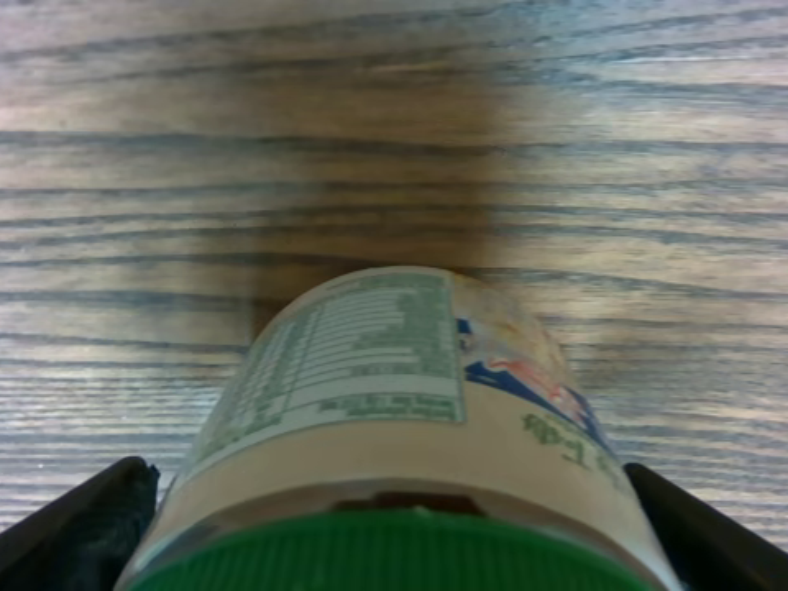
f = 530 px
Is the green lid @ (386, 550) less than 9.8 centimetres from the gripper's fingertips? Yes
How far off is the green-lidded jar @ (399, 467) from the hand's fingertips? I estimate 4.3 centimetres.
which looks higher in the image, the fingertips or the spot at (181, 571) In the image, the fingertips appear higher than the spot at (181, 571).
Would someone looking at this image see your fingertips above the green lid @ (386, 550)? Yes.
